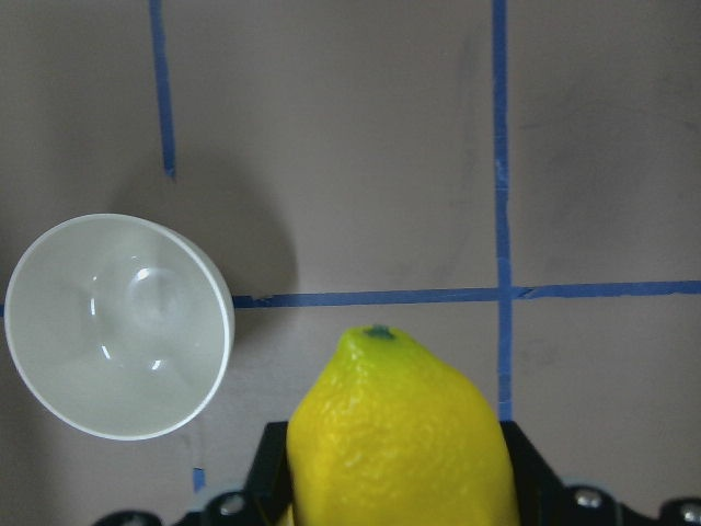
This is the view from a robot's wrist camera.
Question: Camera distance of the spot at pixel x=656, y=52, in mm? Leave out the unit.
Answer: 345

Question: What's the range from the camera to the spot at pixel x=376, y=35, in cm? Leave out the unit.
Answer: 35.7

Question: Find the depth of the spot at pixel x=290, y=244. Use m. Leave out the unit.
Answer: 0.383

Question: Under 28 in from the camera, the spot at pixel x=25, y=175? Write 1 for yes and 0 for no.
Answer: 1

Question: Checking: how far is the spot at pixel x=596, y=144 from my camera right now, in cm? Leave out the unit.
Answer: 35.7

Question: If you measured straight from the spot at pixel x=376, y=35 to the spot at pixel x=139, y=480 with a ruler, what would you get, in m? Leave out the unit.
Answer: 0.396

